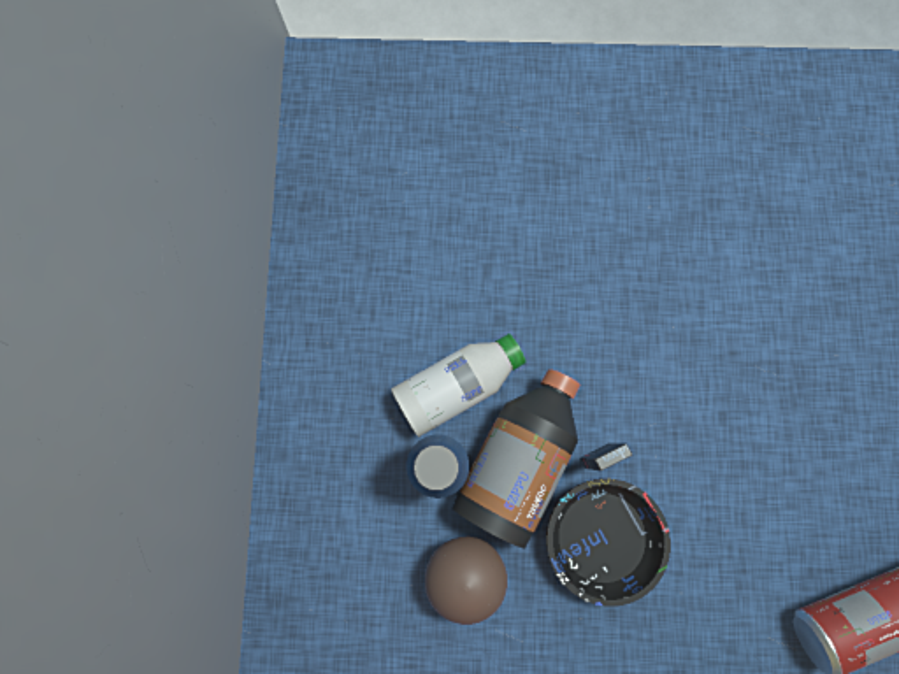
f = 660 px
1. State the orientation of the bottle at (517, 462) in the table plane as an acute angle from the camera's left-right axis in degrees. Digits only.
62
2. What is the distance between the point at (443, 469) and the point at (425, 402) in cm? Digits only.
9.7
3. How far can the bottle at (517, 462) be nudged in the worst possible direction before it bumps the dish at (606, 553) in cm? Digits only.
0.8
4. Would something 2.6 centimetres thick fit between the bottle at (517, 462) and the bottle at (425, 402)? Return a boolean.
false
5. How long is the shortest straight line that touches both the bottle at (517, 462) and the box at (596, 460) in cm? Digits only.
1.3
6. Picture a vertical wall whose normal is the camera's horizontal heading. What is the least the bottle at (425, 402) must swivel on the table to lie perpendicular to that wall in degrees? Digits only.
62
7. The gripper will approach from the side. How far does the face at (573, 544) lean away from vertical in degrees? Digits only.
90
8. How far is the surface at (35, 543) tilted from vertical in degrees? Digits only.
0
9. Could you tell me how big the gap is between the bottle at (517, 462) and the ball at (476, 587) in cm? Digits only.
1.1
